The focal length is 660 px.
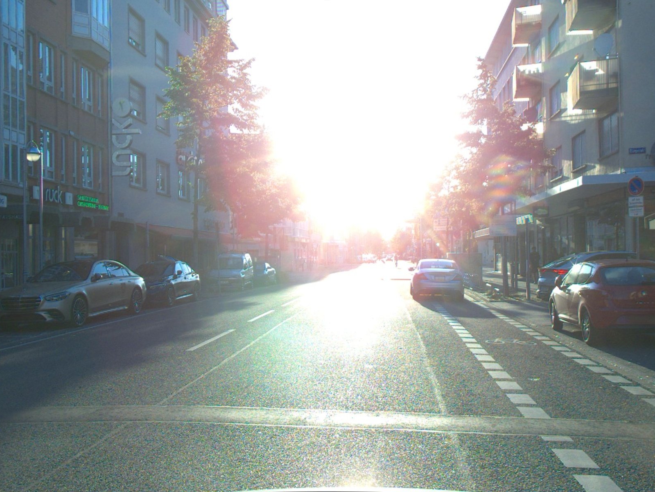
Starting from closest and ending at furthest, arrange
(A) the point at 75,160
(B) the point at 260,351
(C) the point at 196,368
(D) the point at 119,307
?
(C) the point at 196,368
(B) the point at 260,351
(D) the point at 119,307
(A) the point at 75,160

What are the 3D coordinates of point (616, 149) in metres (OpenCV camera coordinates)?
(10.77, -3.41, 24.67)

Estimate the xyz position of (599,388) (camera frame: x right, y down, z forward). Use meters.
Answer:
(3.47, 1.72, 8.46)

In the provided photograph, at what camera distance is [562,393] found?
8.09 metres

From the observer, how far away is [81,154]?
81.4 feet

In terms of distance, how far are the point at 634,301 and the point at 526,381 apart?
11.8ft

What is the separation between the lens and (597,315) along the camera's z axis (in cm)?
1154

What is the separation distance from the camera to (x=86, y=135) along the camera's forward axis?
83.1ft

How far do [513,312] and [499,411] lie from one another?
14022mm

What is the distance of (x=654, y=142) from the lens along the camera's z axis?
23050mm

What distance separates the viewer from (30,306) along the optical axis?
47.9 ft

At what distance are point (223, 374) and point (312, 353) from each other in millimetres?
2280

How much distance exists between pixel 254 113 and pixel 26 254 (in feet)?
35.5

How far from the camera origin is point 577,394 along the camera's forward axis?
808 centimetres

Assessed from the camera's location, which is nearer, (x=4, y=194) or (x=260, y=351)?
(x=260, y=351)

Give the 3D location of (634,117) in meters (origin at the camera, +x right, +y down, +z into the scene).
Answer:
(10.80, -4.31, 23.30)

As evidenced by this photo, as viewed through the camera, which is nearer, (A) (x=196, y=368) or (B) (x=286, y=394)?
(B) (x=286, y=394)

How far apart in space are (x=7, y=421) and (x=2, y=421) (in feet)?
0.24

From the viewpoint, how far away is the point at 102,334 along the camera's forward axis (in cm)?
1543

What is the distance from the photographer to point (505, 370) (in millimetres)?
9722

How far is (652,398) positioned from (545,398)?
1.30m

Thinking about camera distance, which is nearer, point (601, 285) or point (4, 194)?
point (601, 285)

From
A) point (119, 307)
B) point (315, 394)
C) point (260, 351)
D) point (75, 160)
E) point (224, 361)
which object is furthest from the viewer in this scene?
point (75, 160)
